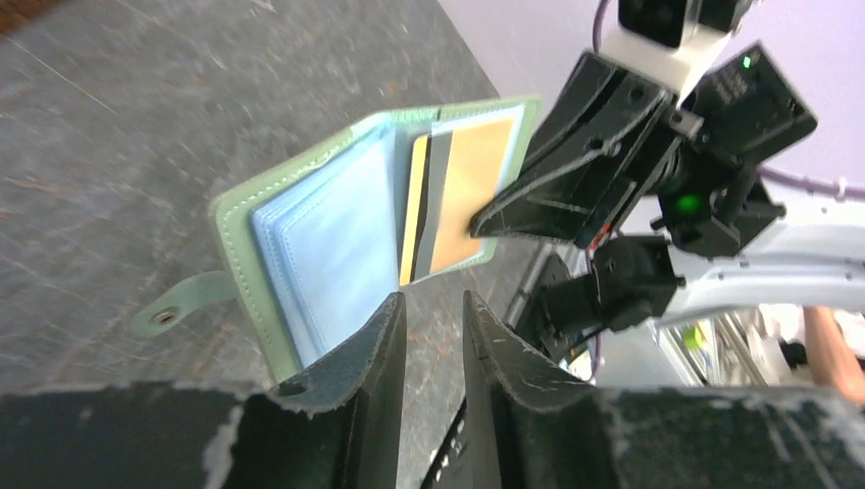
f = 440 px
To grab the wallet @ [341, 228], do I steer left or right?
left

Tell me how much farther the gripper must advance to line up with the wallet @ [341, 228]. (in inches) Digits only.
0.9

